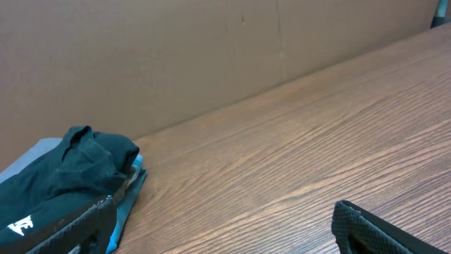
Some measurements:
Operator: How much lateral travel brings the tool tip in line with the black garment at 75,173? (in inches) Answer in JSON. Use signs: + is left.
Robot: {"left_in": 7.8}
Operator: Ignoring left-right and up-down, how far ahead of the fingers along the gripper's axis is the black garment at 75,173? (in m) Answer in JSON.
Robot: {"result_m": 0.169}
